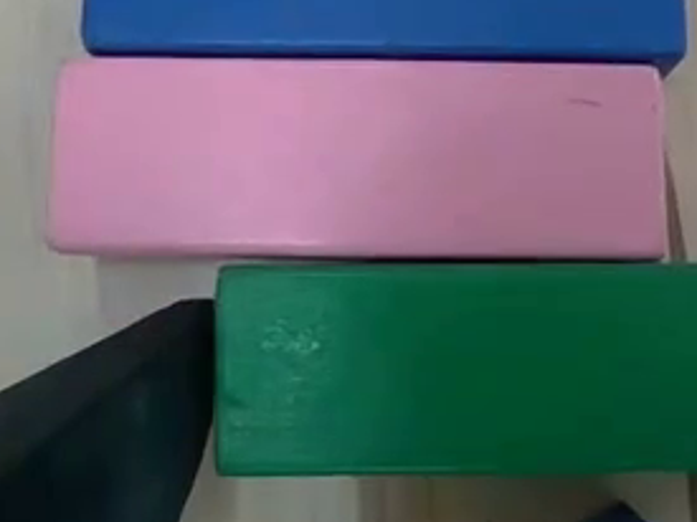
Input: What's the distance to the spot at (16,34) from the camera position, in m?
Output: 0.112 m
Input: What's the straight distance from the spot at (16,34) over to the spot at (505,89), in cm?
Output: 6.5 cm
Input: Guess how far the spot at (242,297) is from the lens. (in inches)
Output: 3.7 in
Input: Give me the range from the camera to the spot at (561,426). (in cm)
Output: 8.9 cm
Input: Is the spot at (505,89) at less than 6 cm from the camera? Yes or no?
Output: no
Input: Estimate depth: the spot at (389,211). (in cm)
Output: 9.4 cm
